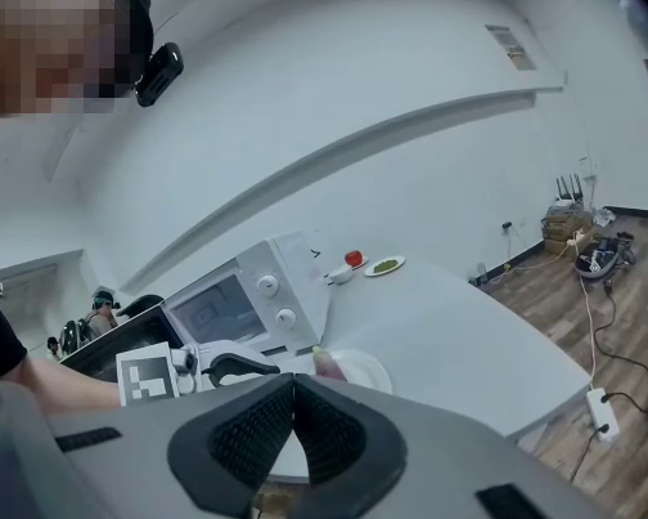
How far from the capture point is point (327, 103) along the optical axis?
1.20m

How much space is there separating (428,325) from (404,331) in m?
0.04

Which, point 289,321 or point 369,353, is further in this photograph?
point 289,321

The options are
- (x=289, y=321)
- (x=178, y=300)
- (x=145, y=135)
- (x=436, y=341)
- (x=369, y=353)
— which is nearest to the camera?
(x=436, y=341)

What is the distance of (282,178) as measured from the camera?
140.4cm

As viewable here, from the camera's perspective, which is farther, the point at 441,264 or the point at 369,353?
the point at 441,264

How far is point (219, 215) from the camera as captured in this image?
147.1 centimetres

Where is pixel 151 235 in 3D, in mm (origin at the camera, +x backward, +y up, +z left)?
(-1396, 269, 1582)

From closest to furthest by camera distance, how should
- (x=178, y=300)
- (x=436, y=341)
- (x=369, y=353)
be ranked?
(x=436, y=341), (x=369, y=353), (x=178, y=300)

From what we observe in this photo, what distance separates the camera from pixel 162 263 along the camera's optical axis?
156.3 centimetres

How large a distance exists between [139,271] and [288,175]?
1.77m

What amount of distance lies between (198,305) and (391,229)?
4.424 feet

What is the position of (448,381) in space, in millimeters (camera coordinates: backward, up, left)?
(-198, -146, -160)

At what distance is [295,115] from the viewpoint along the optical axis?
1215 millimetres

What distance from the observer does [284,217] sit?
1.47 meters

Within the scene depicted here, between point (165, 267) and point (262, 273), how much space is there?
1898 millimetres

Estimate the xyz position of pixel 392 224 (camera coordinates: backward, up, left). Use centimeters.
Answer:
(-145.3, 26.4, -51.9)

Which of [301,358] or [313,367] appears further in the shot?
[301,358]

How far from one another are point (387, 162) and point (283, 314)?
1414 millimetres

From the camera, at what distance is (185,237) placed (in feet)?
4.81

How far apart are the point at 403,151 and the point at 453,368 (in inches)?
60.42

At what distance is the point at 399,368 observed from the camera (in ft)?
0.84

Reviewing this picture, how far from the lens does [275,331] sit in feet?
1.38
